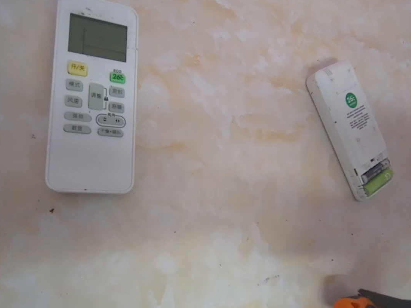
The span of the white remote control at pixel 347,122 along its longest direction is 5 inches.
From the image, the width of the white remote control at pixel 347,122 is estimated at 2 inches.
